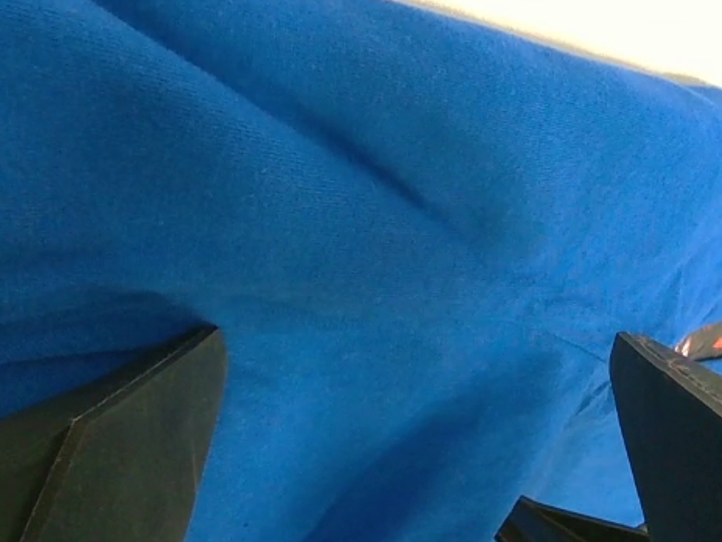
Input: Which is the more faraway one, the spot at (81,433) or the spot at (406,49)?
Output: the spot at (406,49)
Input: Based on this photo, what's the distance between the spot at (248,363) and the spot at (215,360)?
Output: 1.0 centimetres
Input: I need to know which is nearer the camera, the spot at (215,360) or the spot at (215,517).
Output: the spot at (215,360)
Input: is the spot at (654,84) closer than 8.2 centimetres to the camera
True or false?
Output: false
